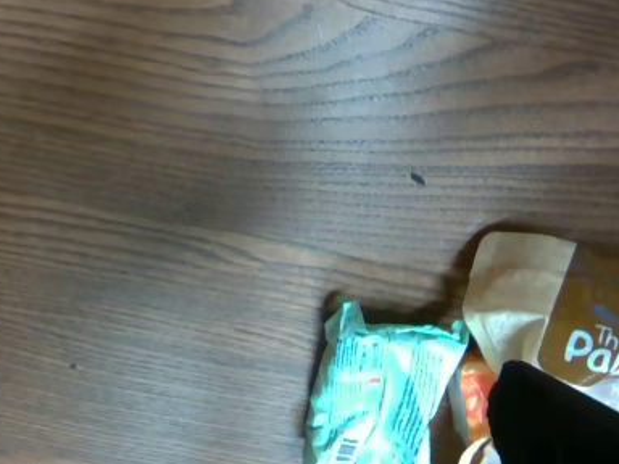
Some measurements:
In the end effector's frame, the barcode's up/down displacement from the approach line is seven inches down.
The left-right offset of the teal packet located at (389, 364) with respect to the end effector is three inches right.
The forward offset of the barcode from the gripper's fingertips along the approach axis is five inches.
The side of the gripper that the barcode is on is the right.
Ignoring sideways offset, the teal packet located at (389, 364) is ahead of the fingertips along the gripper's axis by five inches.
